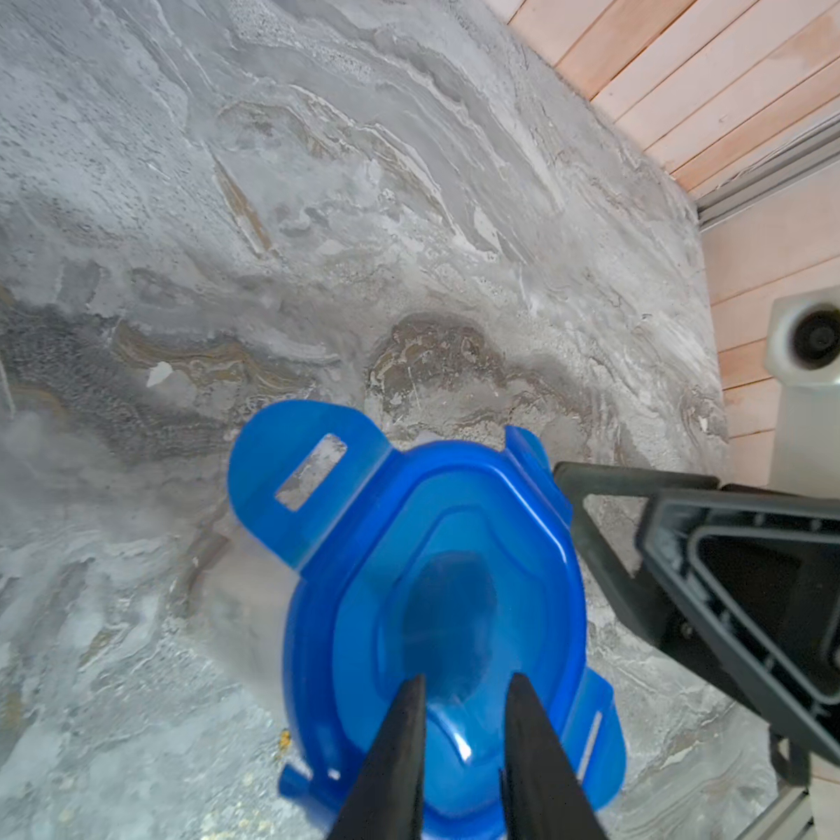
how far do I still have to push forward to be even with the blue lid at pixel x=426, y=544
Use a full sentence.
The remaining forward travel before the fingers are even with the blue lid at pixel x=426, y=544 is 2.8 cm.
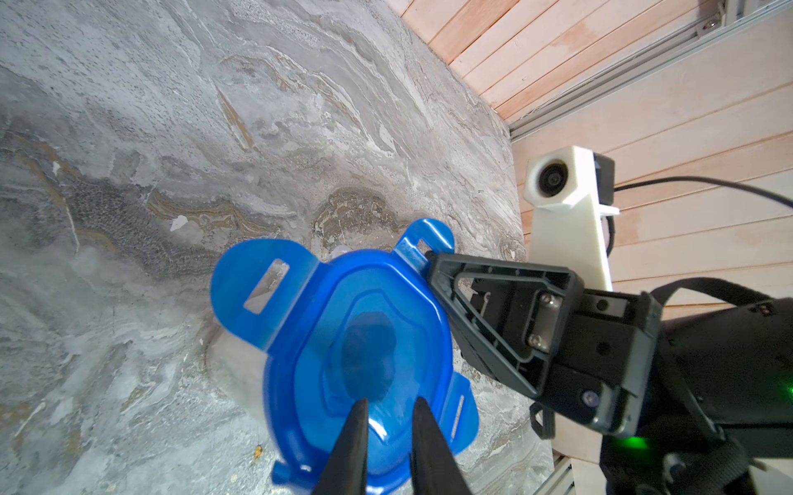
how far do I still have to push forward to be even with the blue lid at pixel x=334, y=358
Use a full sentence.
The remaining forward travel before the fingers are even with the blue lid at pixel x=334, y=358 is 0.8 cm.
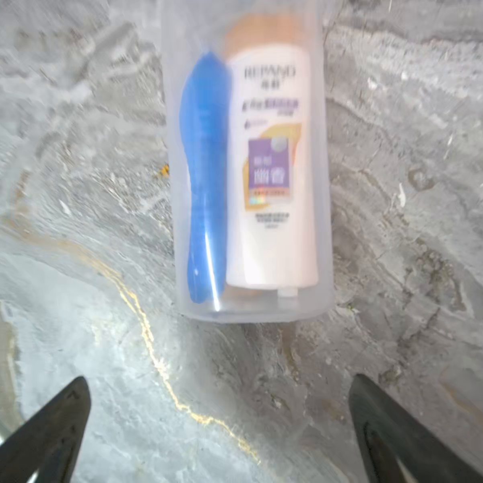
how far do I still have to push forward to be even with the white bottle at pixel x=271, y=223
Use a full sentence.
The remaining forward travel before the fingers are even with the white bottle at pixel x=271, y=223 is 4.1 cm.
